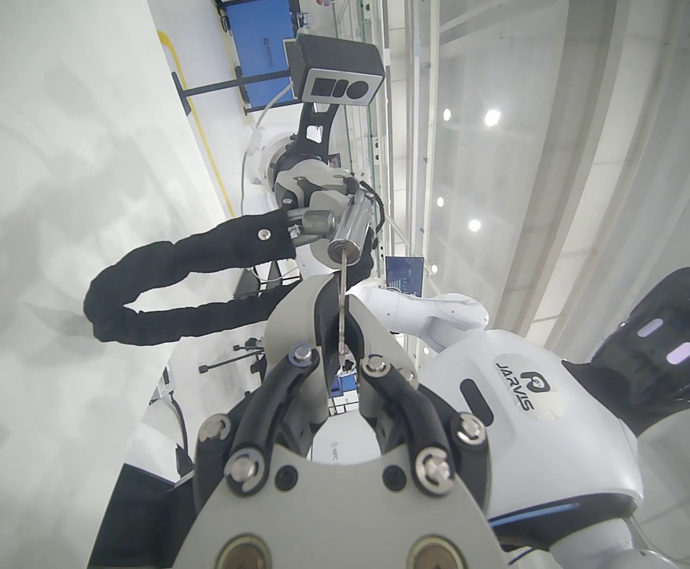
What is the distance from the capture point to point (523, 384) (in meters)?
0.323

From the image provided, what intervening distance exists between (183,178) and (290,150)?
0.305 metres

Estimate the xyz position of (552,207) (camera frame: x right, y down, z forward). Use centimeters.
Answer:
(348.5, -147.4, 406.7)

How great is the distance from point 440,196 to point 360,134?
2084mm

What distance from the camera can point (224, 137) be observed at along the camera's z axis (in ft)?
9.174

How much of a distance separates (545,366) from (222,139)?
3.376 m

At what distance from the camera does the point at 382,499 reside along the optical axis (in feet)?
0.177

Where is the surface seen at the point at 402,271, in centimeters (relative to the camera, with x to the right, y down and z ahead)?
(101.5, -40.4, 418.7)

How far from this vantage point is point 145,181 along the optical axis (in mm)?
345

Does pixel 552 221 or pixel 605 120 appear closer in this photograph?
pixel 605 120

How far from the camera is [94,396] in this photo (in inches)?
8.63

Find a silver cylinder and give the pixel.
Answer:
[351, 230]

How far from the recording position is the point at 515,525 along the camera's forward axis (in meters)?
0.279

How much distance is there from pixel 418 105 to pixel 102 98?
17.698 ft

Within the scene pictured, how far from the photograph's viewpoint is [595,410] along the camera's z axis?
1.011ft

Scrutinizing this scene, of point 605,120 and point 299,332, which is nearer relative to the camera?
point 299,332

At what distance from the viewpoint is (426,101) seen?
14.284 feet

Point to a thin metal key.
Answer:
(342, 298)

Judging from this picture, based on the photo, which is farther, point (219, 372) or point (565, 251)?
point (565, 251)
